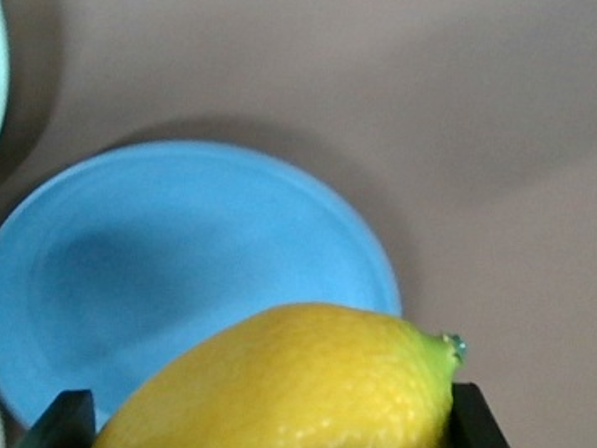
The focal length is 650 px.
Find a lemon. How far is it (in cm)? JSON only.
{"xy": [285, 442], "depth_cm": 11.5}
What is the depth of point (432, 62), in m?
0.28
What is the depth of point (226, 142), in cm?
29.6
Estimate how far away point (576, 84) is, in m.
0.29
